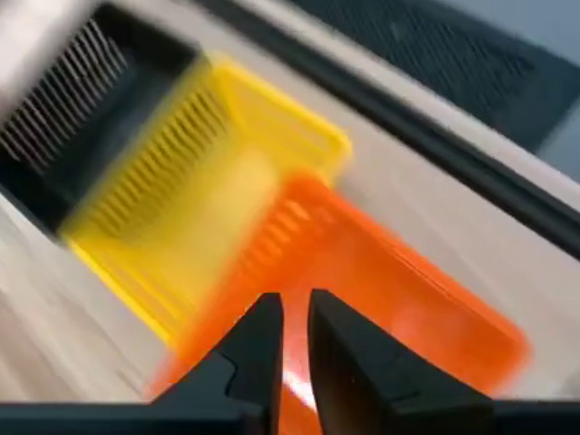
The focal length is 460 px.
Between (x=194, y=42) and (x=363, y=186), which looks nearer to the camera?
(x=363, y=186)

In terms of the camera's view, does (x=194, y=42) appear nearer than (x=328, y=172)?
No

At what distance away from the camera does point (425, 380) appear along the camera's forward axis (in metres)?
0.065

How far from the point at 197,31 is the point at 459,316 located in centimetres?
33.1

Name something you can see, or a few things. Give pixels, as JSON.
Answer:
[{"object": "red basket", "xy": [386, 316]}]

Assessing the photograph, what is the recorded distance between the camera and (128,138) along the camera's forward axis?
362 millimetres

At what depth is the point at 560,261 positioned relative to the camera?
295 millimetres

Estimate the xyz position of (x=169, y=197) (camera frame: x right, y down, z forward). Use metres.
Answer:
(-0.093, -0.015, 0.344)

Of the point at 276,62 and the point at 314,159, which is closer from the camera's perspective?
the point at 314,159

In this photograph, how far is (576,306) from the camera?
28.9 cm

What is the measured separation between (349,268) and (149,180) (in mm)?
158

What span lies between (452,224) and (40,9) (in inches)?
19.06

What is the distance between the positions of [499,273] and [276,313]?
0.829 feet

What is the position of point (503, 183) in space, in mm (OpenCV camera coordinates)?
(140, -22, 313)

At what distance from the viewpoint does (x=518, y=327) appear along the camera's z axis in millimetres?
292

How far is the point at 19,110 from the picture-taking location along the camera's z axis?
1.146 feet

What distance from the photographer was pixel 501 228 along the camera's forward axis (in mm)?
302

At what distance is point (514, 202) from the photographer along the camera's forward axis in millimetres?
306
